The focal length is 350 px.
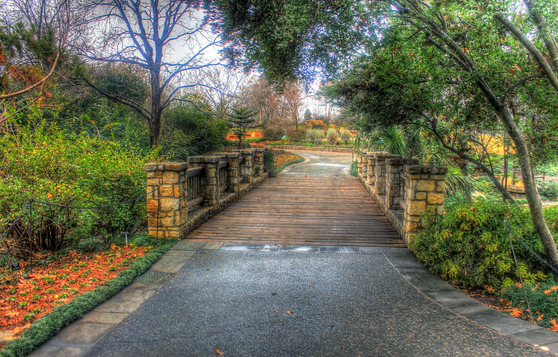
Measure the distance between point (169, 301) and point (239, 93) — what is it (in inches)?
676

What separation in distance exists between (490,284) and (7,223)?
21.3 feet

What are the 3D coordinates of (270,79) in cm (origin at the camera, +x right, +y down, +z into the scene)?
(-16, -176, 620)

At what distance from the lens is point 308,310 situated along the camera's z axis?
3729mm

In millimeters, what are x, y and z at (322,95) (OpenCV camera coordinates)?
(1166, -2221, 9320)

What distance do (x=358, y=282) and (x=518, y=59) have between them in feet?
12.4

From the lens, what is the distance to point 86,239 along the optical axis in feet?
21.8

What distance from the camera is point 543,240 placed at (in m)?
4.34

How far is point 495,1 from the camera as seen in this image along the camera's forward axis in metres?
3.65

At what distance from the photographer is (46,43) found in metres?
7.64

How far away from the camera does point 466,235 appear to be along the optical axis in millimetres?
4730

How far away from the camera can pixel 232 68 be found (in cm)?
692

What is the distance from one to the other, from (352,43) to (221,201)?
502cm

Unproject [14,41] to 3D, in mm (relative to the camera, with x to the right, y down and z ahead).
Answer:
(-5339, -2773, 7062)

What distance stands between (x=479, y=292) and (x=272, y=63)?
444 centimetres

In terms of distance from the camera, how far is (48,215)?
519 cm

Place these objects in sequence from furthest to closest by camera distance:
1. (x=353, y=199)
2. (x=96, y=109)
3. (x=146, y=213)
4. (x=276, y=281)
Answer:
(x=96, y=109), (x=353, y=199), (x=146, y=213), (x=276, y=281)

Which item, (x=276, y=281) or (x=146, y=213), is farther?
(x=146, y=213)

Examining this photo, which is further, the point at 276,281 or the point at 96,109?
the point at 96,109

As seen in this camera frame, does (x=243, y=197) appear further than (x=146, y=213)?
Yes

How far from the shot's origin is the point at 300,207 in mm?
9219

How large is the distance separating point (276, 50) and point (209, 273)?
3.43 m

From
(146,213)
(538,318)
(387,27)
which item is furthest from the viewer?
(146,213)
